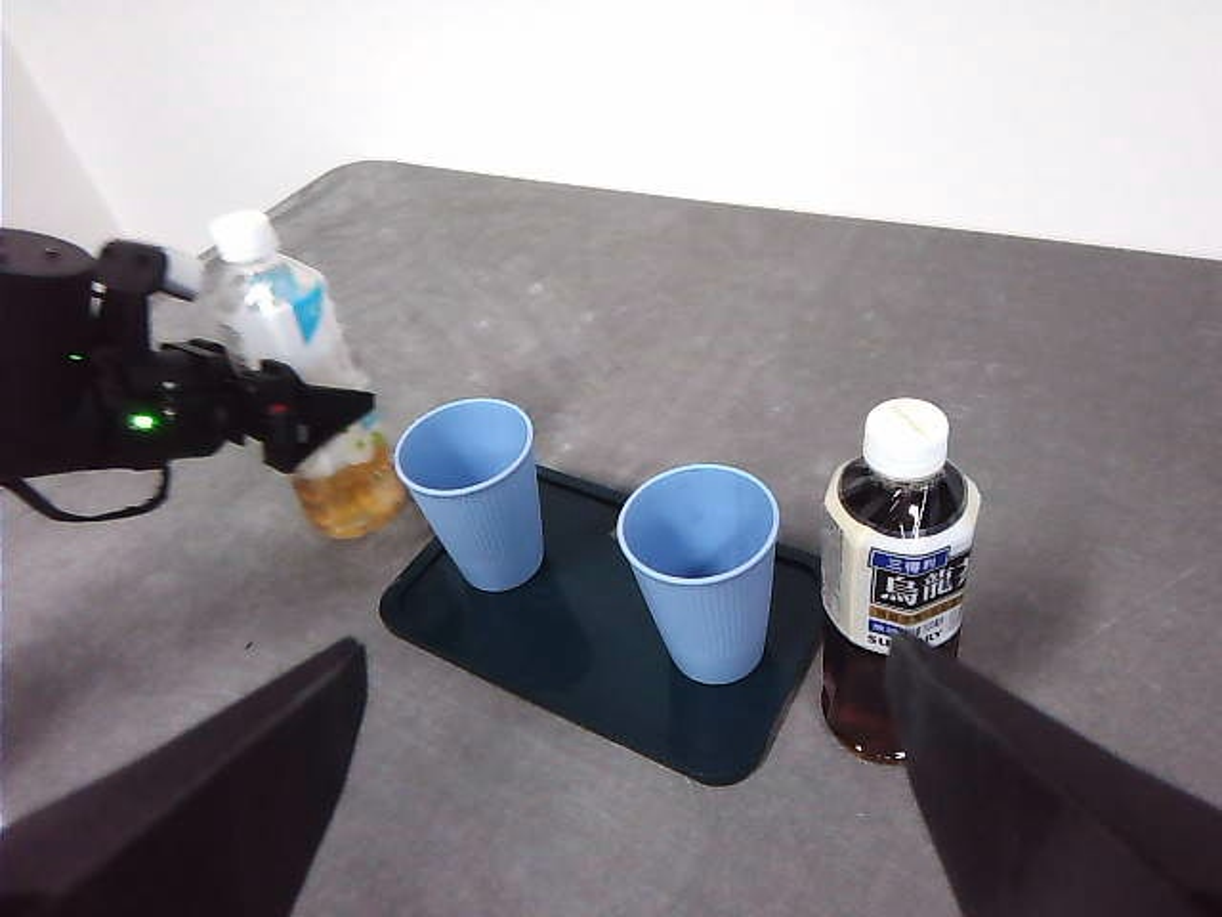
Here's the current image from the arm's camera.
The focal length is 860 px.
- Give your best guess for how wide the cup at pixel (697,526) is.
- 6.9 centimeters
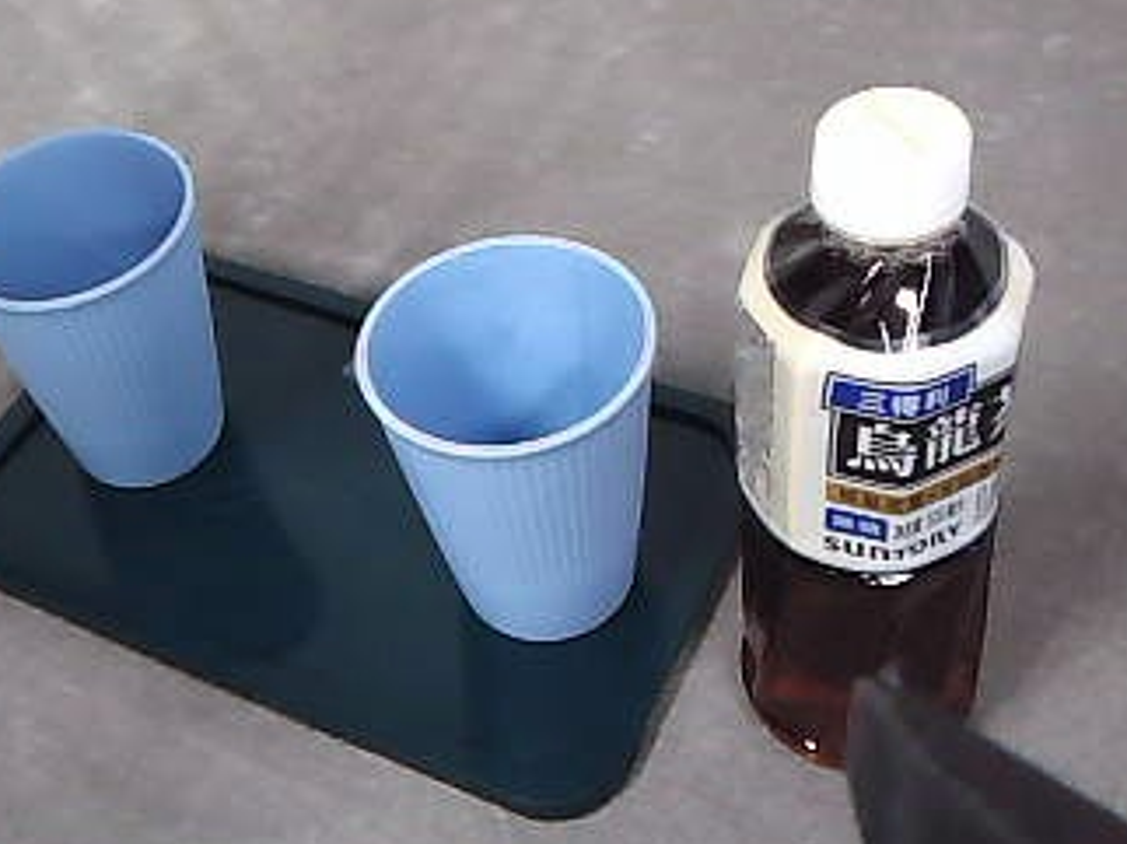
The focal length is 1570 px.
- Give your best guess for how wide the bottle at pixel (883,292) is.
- 5.9 centimeters
